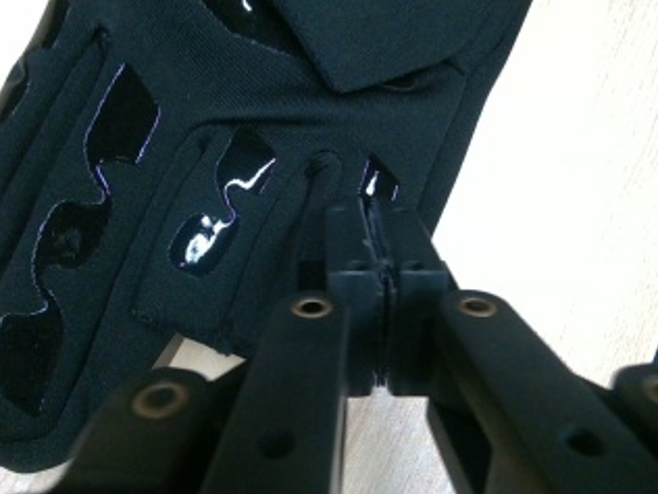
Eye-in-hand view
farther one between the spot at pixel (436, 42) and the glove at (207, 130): the spot at pixel (436, 42)
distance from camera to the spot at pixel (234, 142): 9.0 centimetres
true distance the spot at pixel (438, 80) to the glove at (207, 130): 6.2 centimetres
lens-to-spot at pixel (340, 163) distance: 9.8 centimetres
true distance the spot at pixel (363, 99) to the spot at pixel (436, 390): 6.5 centimetres
